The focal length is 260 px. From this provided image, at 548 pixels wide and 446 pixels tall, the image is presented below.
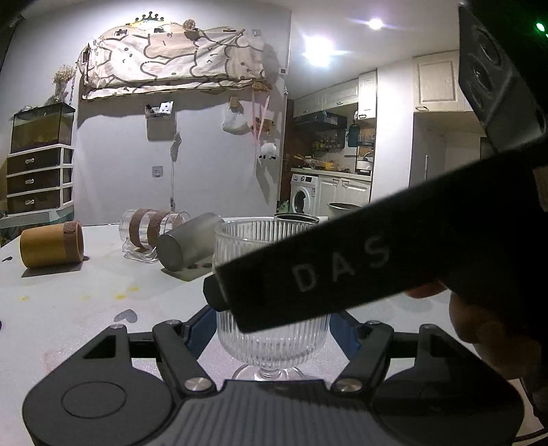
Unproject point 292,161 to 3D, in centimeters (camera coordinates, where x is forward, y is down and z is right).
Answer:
(351.4, -127.2, 27.5)

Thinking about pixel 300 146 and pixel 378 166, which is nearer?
pixel 378 166

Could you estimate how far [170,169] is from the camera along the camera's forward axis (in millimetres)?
1157

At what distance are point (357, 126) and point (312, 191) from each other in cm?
101.5

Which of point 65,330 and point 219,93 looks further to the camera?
point 219,93

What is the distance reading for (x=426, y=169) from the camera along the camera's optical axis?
5.452 ft

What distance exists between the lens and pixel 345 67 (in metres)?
1.912

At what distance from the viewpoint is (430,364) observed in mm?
62

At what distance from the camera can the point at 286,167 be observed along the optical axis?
3.501m

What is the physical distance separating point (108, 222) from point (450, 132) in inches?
102.44

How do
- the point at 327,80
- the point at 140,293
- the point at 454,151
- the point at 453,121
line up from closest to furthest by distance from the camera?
the point at 140,293 → the point at 453,121 → the point at 454,151 → the point at 327,80

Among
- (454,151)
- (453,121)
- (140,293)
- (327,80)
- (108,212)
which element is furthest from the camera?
(327,80)

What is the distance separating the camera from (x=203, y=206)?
1280 millimetres

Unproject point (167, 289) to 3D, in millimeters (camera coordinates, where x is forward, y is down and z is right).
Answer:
(313, 51, -138)

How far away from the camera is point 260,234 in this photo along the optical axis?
16.1 centimetres

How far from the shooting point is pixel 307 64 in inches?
78.86

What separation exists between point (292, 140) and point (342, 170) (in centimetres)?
94.6

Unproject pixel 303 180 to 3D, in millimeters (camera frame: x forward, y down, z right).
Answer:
(3140, -874, 381)

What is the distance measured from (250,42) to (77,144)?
1.033 m

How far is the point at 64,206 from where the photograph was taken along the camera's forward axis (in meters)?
0.854

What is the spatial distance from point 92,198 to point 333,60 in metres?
2.203

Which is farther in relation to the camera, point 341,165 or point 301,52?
point 341,165

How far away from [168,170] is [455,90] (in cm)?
187.0
